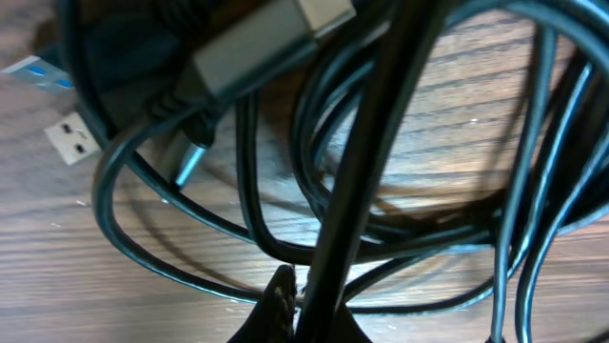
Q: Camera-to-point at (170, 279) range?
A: roughly 14.9 cm
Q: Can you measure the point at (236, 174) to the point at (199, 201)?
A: roughly 2.0 cm
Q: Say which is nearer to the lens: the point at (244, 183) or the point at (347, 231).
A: the point at (347, 231)
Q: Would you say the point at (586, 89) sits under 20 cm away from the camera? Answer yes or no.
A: yes
